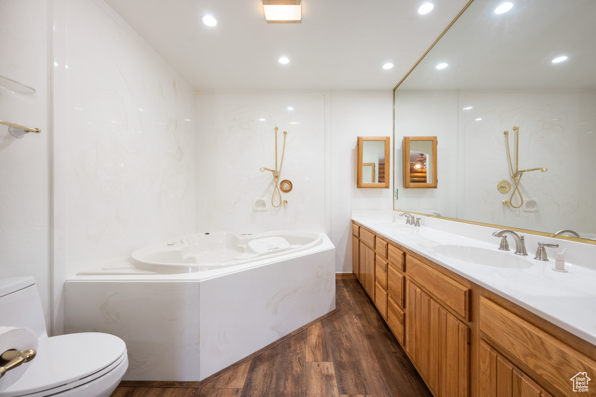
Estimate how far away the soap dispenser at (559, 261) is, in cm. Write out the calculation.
Opposite edges: (564, 248), (564, 272)
True size ≈ 9.7 cm
Size in the image = 272 - 248 = 24 px
Focal length ≈ 220 px
Distance from the camera = focal length * true size / size in the image = 220 * 9.7 / 24 = 88.9 cm
